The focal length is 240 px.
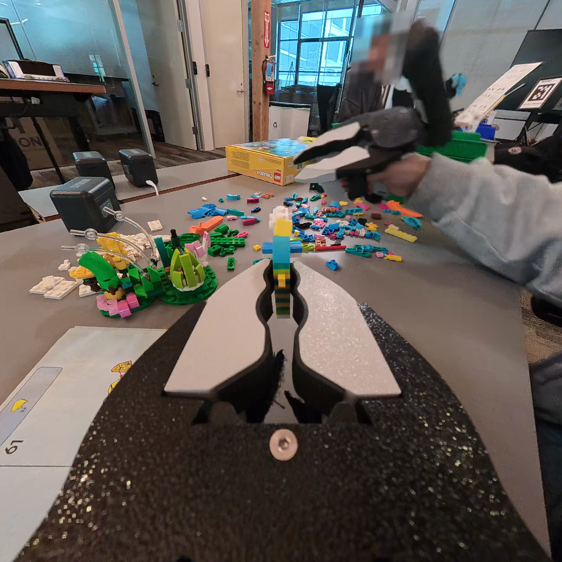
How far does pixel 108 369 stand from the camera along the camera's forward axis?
17.6 cm

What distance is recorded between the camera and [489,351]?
21.2 centimetres

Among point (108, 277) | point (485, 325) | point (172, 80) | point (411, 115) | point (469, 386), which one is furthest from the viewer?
point (172, 80)

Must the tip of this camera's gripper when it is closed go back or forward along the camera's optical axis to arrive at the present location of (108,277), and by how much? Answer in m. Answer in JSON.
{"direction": "forward", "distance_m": 0.066}

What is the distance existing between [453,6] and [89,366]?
804.2cm

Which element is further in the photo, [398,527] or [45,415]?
[45,415]

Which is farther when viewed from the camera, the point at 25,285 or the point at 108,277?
the point at 25,285

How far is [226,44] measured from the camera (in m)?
3.847

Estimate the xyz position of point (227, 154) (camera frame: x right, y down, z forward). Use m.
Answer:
(-0.140, -0.331, 0.620)

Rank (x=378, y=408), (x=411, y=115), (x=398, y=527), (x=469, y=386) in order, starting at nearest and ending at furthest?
(x=398, y=527)
(x=378, y=408)
(x=469, y=386)
(x=411, y=115)

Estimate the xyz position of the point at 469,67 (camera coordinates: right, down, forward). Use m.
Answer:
(3.973, -4.511, 4.981)

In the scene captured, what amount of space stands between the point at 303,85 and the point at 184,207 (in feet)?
18.995

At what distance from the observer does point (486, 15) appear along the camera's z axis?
4560 mm

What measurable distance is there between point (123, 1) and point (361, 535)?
5.699 meters

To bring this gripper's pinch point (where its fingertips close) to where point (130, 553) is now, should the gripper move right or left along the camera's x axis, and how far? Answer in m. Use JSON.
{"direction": "left", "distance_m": 0.024}

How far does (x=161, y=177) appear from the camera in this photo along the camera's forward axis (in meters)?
0.555

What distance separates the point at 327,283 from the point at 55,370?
0.682ft

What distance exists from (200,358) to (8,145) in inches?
90.97

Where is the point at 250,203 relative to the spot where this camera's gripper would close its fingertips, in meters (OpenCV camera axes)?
(-0.060, -0.143, 0.320)

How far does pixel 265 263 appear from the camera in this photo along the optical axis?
0.121 meters

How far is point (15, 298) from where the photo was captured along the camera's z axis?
0.227 metres

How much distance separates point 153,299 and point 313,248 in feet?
0.688

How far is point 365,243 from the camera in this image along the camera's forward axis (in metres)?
0.362

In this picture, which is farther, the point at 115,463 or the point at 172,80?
the point at 172,80

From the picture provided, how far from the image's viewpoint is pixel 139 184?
0.490 m

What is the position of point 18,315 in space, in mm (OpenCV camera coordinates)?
(-236, 31, 212)

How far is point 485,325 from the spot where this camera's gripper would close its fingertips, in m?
0.232
